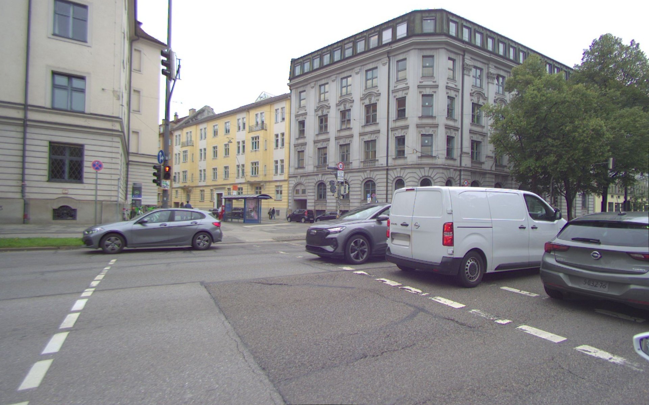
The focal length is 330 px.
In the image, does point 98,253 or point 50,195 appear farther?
point 50,195

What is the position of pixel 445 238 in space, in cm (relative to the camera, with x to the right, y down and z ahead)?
(208, 56, 584)

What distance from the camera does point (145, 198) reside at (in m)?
35.3

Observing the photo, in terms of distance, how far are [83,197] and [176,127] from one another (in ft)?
178

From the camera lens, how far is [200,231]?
1170cm

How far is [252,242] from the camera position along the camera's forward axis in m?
14.0

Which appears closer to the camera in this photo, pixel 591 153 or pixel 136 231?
pixel 136 231

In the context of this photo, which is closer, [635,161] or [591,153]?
[591,153]

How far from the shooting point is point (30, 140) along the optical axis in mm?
18841

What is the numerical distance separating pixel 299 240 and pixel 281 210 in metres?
34.2

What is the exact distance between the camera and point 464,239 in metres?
6.07

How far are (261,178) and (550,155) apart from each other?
37.5 meters

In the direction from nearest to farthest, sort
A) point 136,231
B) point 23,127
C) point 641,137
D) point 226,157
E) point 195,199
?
point 136,231 < point 23,127 < point 641,137 < point 226,157 < point 195,199

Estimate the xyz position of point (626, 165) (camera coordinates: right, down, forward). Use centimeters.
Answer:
(2905, -370, 3227)

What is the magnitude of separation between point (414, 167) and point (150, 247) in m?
29.4

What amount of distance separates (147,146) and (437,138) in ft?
102

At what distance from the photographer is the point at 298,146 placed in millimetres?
47489

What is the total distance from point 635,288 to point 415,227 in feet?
9.32

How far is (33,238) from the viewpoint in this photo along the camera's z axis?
12.1 m

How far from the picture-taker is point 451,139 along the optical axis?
122 ft

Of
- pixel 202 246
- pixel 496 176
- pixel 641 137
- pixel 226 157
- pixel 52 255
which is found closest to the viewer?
pixel 52 255

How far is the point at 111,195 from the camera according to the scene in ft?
68.2

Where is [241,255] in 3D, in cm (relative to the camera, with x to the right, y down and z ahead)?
(-248, 143, 966)
